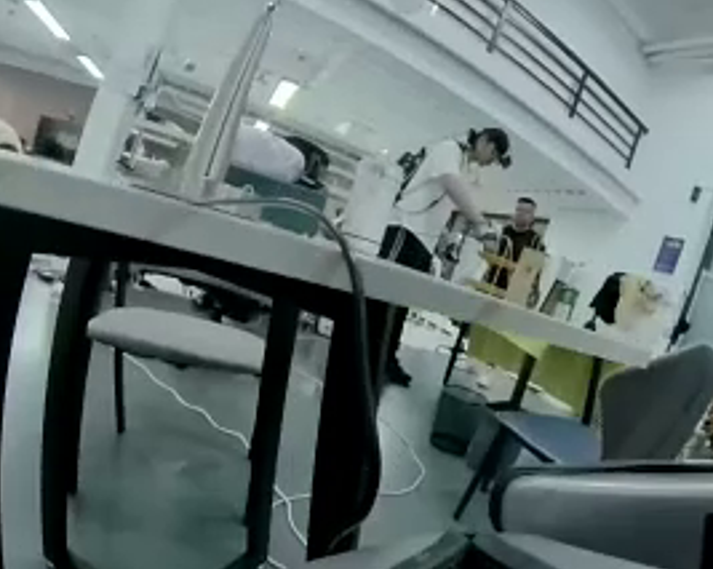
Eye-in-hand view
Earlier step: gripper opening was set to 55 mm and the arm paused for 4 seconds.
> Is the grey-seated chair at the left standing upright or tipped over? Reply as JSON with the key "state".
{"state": "upright"}
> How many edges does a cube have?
12 edges
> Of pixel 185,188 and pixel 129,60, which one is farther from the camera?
Measured from the camera, the farther of pixel 129,60 and pixel 185,188 is pixel 129,60.
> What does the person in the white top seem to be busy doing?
Handling items at a table
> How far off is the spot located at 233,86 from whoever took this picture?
The spot located at 233,86 has a depth from the camera of 45 centimeters.
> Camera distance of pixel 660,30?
The z-distance from the camera to pixel 660,30 is 410 centimeters.
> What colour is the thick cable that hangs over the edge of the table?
Black
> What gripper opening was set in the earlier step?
55 mm
